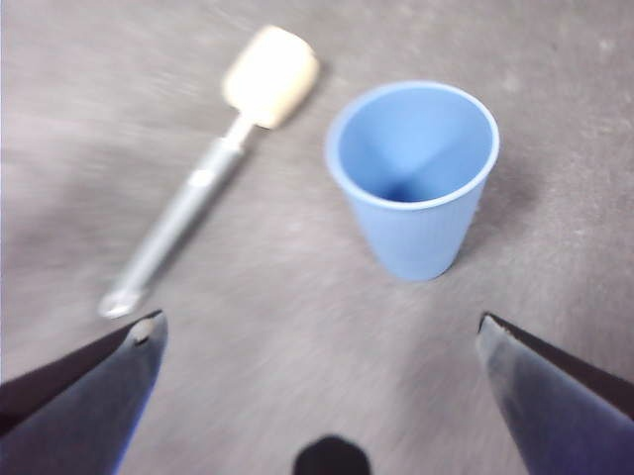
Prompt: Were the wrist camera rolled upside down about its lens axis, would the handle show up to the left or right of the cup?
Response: Right

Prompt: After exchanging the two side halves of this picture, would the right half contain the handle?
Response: Yes

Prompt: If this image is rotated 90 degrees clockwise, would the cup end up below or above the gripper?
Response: Below

